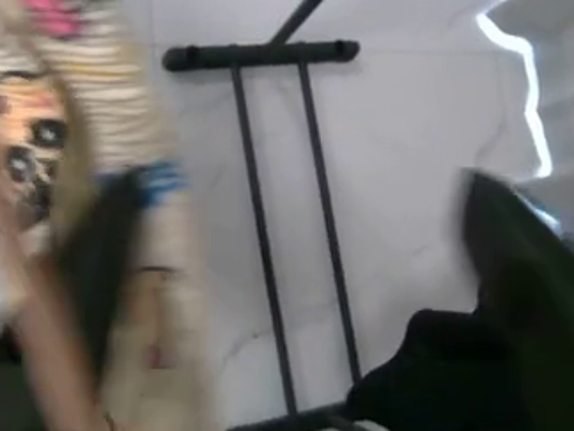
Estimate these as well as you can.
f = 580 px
- closer to camera (the spot at (x=271, y=132) vs the spot at (x=555, y=32)): the spot at (x=271, y=132)
- line length the spot at (x=555, y=32) to the spot at (x=279, y=45): 27 in
- the spot at (x=456, y=116) depth (from camera): 52 in
- depth difference (the spot at (x=532, y=61) farther than the spot at (x=279, y=45)): 12 in
- dist the spot at (x=532, y=61) to the spot at (x=364, y=249): 25 in
- distance camera to the spot at (x=270, y=258): 44 in
- the spot at (x=364, y=249) z-depth: 47 in
